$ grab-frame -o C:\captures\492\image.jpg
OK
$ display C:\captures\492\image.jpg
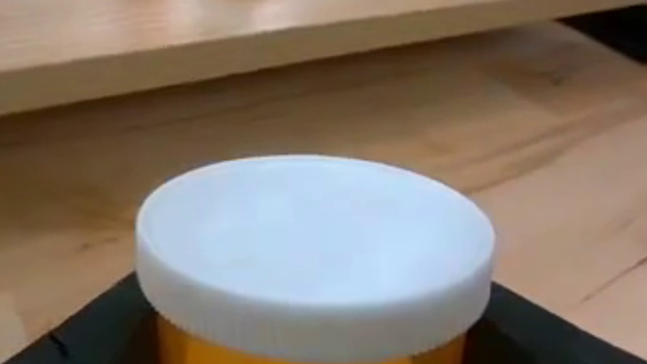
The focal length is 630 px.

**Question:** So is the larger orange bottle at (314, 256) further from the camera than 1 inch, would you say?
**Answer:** Yes

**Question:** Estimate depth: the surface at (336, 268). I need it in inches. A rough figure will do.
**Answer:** 3 inches from the camera.

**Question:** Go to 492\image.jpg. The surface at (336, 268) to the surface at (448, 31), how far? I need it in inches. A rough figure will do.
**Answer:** Close to 7 inches.

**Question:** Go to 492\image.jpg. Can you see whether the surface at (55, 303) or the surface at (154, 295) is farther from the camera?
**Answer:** The surface at (55, 303) is farther.

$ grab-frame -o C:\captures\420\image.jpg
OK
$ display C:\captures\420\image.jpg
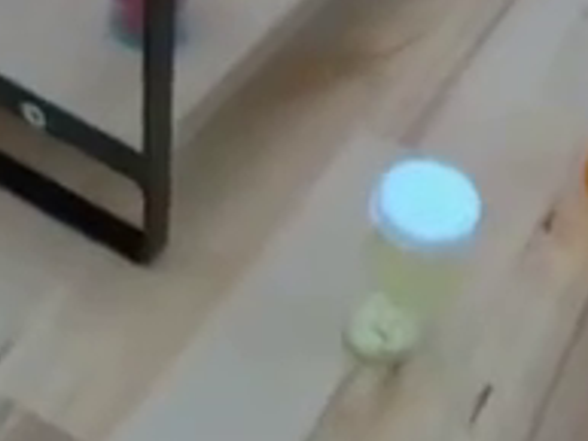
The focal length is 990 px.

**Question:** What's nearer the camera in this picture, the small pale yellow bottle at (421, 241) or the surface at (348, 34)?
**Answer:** The small pale yellow bottle at (421, 241), I think.

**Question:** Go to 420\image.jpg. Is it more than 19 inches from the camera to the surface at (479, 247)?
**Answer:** No

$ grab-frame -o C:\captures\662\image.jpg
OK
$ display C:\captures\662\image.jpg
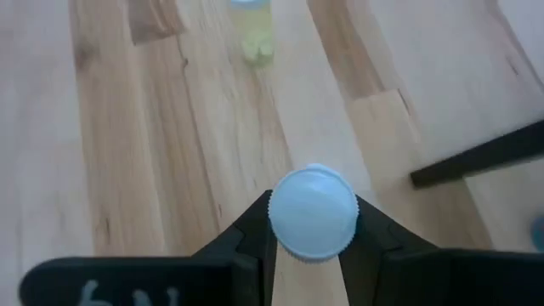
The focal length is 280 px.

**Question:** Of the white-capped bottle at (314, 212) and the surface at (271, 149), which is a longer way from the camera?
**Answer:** The surface at (271, 149) is further.

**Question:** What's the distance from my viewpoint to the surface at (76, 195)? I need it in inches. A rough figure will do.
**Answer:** Approximately 7 inches.

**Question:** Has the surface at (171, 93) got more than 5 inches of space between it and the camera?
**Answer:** Yes

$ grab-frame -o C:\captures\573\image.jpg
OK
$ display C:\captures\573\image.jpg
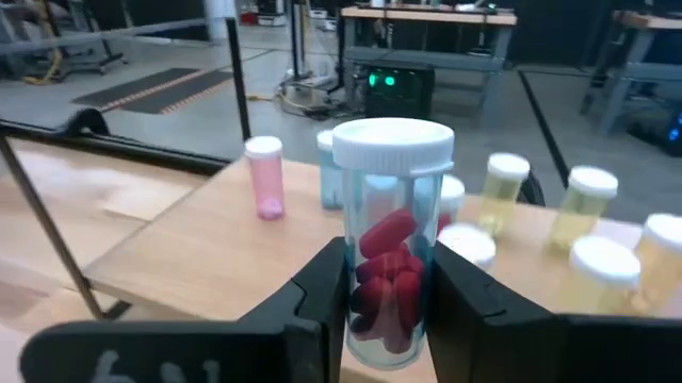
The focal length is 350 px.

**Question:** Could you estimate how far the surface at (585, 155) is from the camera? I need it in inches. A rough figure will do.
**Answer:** Roughly 95 inches.

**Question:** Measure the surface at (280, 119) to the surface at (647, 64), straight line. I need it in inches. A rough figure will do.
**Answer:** Approximately 108 inches.

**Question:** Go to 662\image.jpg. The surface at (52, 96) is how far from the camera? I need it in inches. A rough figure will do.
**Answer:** Roughly 8 inches.

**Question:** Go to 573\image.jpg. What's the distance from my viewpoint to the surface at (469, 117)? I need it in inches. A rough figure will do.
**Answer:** Around 119 inches.

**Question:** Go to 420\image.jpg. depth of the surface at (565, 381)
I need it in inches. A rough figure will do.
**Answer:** Close to 11 inches.

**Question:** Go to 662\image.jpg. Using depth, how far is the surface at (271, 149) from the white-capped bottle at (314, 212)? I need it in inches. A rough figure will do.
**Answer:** approx 4 inches

